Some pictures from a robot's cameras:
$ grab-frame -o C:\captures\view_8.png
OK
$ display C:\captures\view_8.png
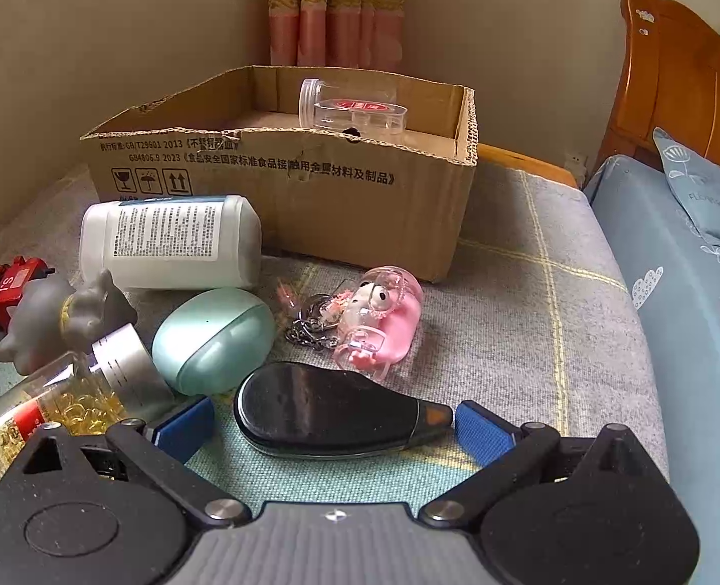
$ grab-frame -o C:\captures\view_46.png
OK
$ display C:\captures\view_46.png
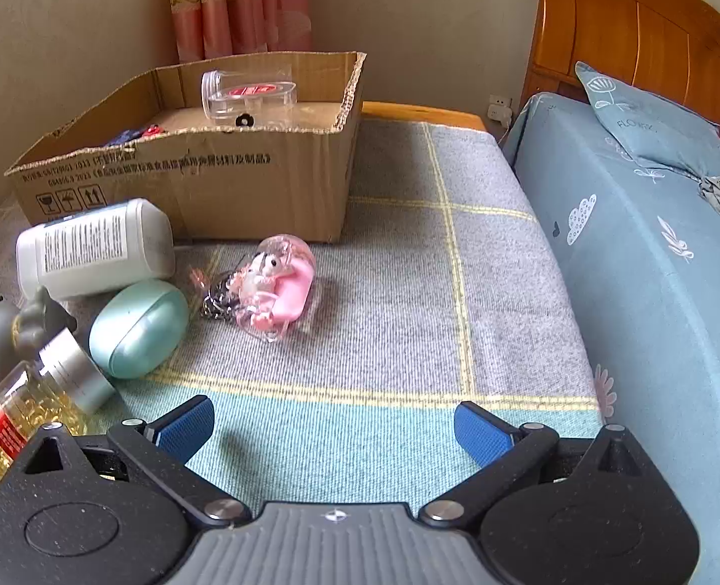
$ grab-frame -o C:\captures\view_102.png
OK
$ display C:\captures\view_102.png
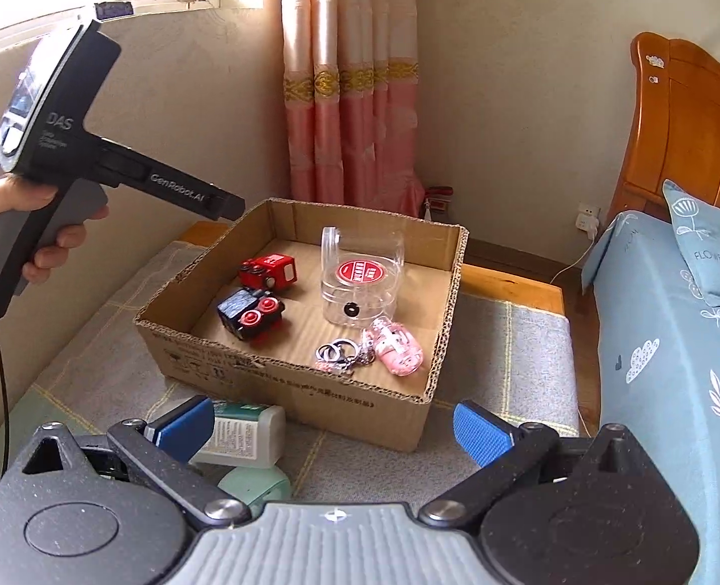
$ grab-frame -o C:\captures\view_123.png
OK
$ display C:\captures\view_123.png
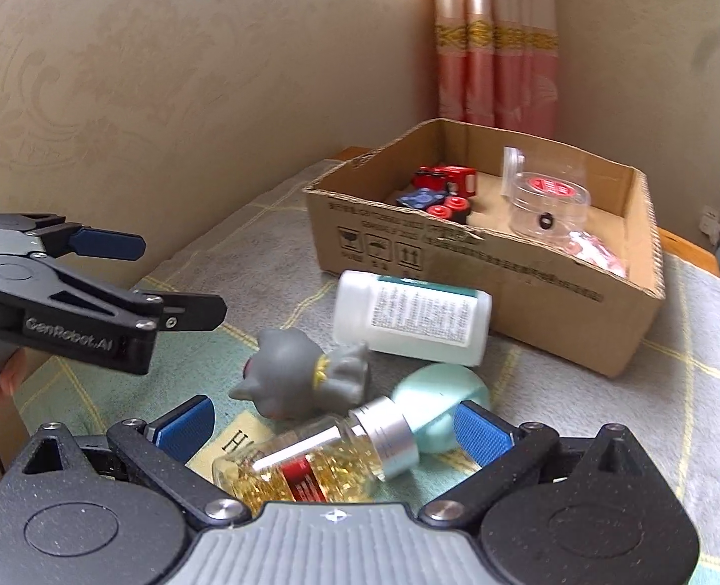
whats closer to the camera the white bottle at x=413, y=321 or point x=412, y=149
The white bottle at x=413, y=321.
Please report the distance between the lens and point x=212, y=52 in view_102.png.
About 48.9 cm.
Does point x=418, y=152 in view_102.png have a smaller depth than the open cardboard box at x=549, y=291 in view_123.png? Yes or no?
No.
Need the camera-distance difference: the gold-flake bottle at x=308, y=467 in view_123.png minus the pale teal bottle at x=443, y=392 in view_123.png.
About -4.6 cm.
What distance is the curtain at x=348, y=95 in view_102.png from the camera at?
About 69.1 cm.
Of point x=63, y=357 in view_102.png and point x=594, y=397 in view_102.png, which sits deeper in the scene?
Point x=594, y=397 in view_102.png.
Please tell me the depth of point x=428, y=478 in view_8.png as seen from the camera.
About 13.0 cm.
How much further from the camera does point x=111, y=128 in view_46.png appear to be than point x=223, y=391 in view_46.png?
About 13.0 cm.
